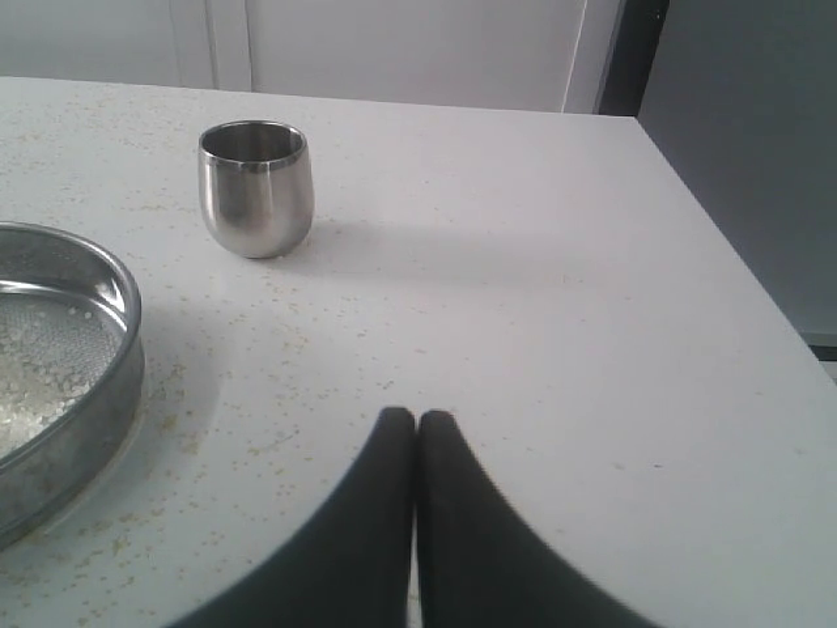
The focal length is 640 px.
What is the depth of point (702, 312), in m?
0.43
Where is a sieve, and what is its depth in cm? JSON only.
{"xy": [71, 347], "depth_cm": 36.4}
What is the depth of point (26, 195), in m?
0.51
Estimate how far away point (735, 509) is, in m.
0.30
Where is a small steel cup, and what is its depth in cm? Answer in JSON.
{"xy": [254, 173], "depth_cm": 40.5}
